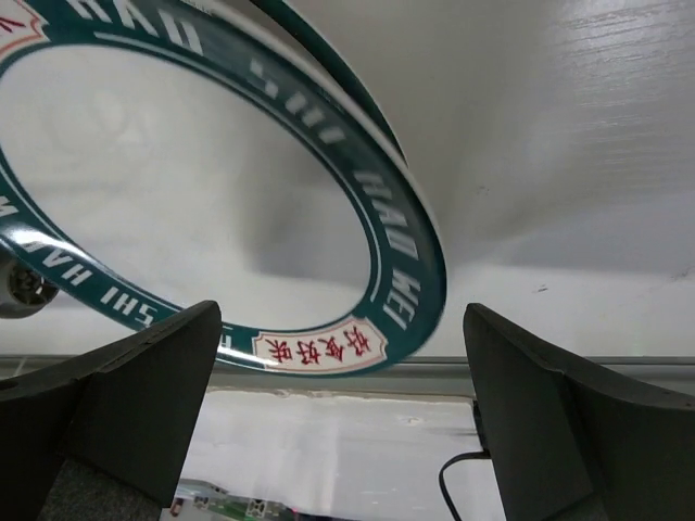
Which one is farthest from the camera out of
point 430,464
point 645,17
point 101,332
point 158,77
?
point 430,464

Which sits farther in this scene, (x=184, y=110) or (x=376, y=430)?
(x=376, y=430)

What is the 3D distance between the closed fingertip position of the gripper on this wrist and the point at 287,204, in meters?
0.041

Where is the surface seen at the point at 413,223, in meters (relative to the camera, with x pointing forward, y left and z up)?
(0.114, -0.015, 0.009)

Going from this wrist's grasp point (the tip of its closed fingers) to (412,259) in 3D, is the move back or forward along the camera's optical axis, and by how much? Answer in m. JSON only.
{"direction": "back", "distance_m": 0.021}

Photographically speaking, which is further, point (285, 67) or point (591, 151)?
point (591, 151)

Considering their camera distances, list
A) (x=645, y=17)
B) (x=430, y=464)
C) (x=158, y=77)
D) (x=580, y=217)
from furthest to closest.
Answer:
(x=430, y=464) > (x=580, y=217) > (x=158, y=77) > (x=645, y=17)

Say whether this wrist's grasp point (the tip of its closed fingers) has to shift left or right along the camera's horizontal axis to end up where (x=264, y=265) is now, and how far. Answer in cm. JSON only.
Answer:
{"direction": "left", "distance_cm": 3.1}

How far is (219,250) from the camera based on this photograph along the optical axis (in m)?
0.166

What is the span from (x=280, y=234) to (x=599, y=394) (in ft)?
0.368

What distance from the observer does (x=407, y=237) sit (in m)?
0.120

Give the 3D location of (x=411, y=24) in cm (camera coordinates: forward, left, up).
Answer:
(9.8, -1.2, 5.4)

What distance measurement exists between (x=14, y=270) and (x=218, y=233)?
108 mm

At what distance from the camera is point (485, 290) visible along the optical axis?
171 millimetres

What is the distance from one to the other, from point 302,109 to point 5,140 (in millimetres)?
110

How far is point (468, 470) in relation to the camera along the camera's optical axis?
1.189 feet

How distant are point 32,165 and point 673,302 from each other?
237 mm

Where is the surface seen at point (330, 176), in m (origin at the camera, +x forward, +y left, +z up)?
(0.127, 0.008, 0.024)

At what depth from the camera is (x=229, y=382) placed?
0.295 meters

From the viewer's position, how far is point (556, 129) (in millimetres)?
112

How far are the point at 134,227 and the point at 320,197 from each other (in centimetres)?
7.9

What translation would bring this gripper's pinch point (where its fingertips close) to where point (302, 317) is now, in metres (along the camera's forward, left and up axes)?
(0.044, 0.019, -0.008)

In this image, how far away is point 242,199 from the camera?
0.470 ft

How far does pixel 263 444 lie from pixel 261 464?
0.080 m

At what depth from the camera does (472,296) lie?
17.5cm

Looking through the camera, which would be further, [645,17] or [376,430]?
[376,430]

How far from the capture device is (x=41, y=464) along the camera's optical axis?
6.6cm
